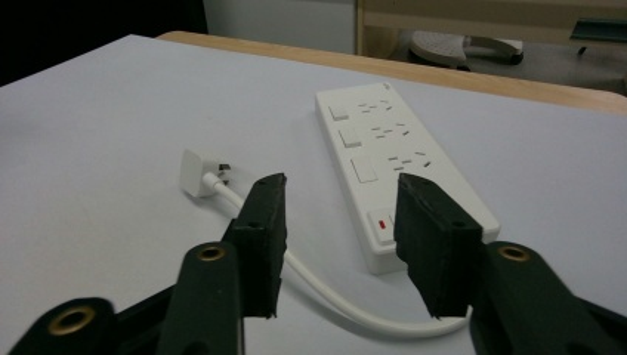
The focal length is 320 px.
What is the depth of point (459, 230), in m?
0.07
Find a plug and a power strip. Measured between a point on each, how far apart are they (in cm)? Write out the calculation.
Plug: at (201, 167), depth ≈ 25.5 cm
Power strip: at (382, 144), depth ≈ 27.5 cm
Offset across the image ≈ 14.9 cm
Depth offset = 27.5 − 25.5 = 2.0 cm
Total distance = √(offset across the image² + depth offset²) = √(14.9² + 2.0²) = 15.0 cm
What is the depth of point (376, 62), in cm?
50.1
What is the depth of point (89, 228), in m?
0.26
